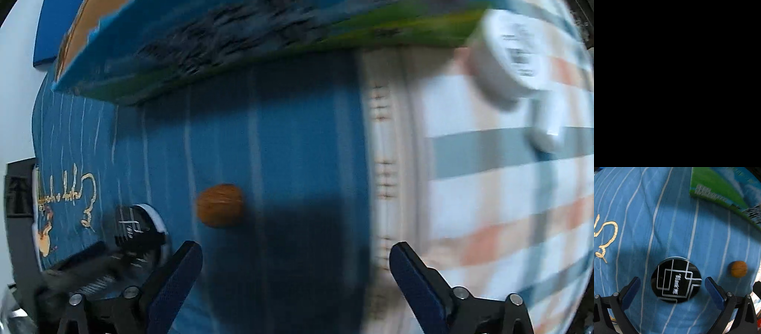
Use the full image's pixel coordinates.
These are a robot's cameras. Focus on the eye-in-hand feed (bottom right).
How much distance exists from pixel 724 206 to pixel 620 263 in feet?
0.77

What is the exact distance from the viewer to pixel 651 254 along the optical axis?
12.7 centimetres

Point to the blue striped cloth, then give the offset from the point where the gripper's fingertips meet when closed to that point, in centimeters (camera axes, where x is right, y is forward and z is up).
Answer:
(646,218), offset (-4.5, -0.6, 9.6)

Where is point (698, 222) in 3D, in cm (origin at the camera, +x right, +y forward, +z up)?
(3.5, 12.4, 4.6)

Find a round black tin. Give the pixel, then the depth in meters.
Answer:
[676, 280], 0.116 meters

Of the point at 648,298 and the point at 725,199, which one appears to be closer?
the point at 725,199

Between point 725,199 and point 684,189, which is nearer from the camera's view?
point 725,199

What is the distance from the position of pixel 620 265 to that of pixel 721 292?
0.18 meters

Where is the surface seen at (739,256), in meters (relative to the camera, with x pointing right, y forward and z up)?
(0.132, 0.128, -0.012)

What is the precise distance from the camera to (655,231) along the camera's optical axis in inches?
4.84

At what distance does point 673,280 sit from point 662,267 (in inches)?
1.02

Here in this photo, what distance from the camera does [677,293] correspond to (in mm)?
118

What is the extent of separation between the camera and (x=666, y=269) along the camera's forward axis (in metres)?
0.12

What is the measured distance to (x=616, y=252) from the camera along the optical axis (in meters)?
0.12

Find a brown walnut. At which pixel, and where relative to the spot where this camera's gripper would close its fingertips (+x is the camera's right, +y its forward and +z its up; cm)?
[738, 269], offset (11.6, -2.4, 0.9)

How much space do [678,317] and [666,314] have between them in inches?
1.11

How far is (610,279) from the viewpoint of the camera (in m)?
0.13

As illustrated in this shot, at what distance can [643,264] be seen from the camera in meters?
0.13

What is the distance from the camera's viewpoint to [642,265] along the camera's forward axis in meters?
0.13
